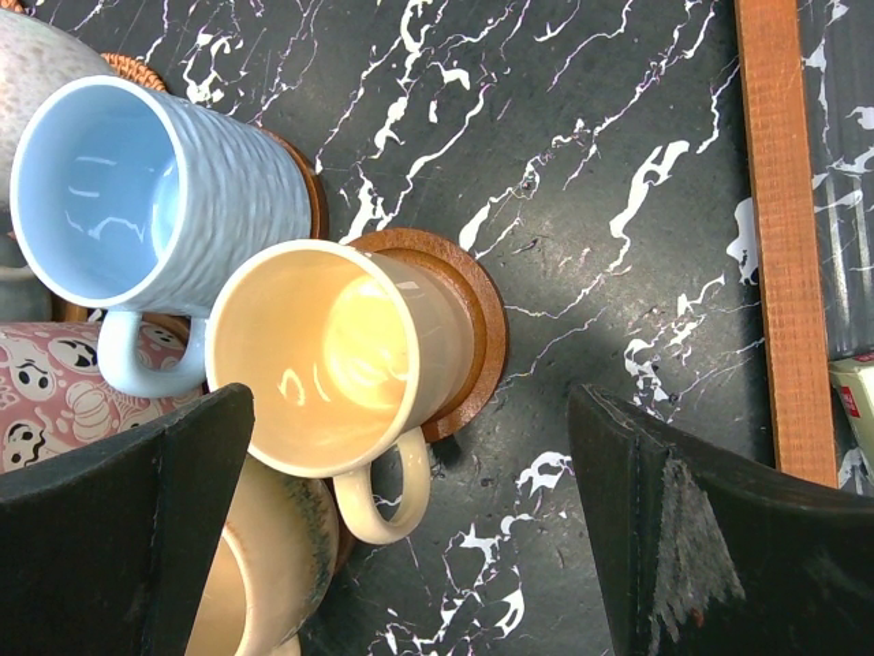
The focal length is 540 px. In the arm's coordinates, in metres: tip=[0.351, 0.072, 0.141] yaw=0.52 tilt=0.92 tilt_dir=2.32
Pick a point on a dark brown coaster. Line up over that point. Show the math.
Dark brown coaster: at (480, 325)
Going straight down, the gripper lands at: (442, 382)
Gap right in the image: about -0.001 m
Gap up in the image: about 0.021 m
Image right, in the arm's axes = (cos(yaw), sin(yaw)) = (cos(0.52), sin(0.52)) = (0.868, 0.497)
Image up, in the arm's axes = (-sin(yaw), cos(yaw)) = (-0.497, 0.868)
Move = gap right * image right + gap up * image up = -0.001 * (0.868, 0.497) + 0.021 * (-0.497, 0.868) = (-0.011, 0.018) m
Target = tip + move = (0.351, 0.072) + (-0.011, 0.018) = (0.340, 0.090) m
Distance to move = sqrt((-0.011)^2 + 0.018^2) = 0.021 m
Already lined up (within 0.02 m)? 0.021 >= 0.02, so no
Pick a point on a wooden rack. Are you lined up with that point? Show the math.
Wooden rack: at (780, 233)
Going straight down, the gripper lands at: (442, 382)
Gap right in the image: about 0.126 m
Gap up in the image: about 0.058 m
Image right, in the arm's axes = (cos(yaw), sin(yaw)) = (cos(0.52), sin(0.52)) = (0.868, 0.497)
Image up, in the arm's axes = (-sin(yaw), cos(yaw)) = (-0.497, 0.868)
Move = gap right * image right + gap up * image up = 0.126 * (0.868, 0.497) + 0.058 * (-0.497, 0.868) = (0.081, 0.113) m
Target = tip + move = (0.351, 0.072) + (0.081, 0.113) = (0.432, 0.185) m
Distance to move = sqrt(0.081^2 + 0.113^2) = 0.139 m
Lined up (within 0.02 m)? 0.139 >= 0.02, so no
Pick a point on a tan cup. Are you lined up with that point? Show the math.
Tan cup: at (268, 573)
Going straight down, the gripper lands at: (442, 382)
Gap right in the image: about -0.070 m
Gap up in the image: about -0.076 m
Image right, in the arm's axes = (cos(yaw), sin(yaw)) = (cos(0.52), sin(0.52)) = (0.868, 0.497)
Image up, in the arm's axes = (-sin(yaw), cos(yaw)) = (-0.497, 0.868)
Move = gap right * image right + gap up * image up = -0.070 * (0.868, 0.497) + (-0.076) * (-0.497, 0.868) = (-0.023, -0.101) m
Target = tip + move = (0.351, 0.072) + (-0.023, -0.101) = (0.328, -0.029) m
Distance to move = sqrt((-0.023)^2 + (-0.101)^2) = 0.104 m
Lined up (within 0.02 m)? 0.104 >= 0.02, so no
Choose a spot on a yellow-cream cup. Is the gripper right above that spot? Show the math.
Yellow-cream cup: at (328, 356)
Going straight down, the gripper lands at: (442, 382)
Gap right in the image: about -0.056 m
Gap up in the image: about 0.008 m
Image right, in the arm's axes = (cos(yaw), sin(yaw)) = (cos(0.52), sin(0.52)) = (0.868, 0.497)
Image up, in the arm's axes = (-sin(yaw), cos(yaw)) = (-0.497, 0.868)
Move = gap right * image right + gap up * image up = -0.056 * (0.868, 0.497) + 0.008 * (-0.497, 0.868) = (-0.053, -0.021) m
Target = tip + move = (0.351, 0.072) + (-0.053, -0.021) = (0.298, 0.051) m
Distance to move = sqrt((-0.053)^2 + (-0.021)^2) = 0.057 m
Lined up (within 0.02 m)? 0.057 >= 0.02, so no
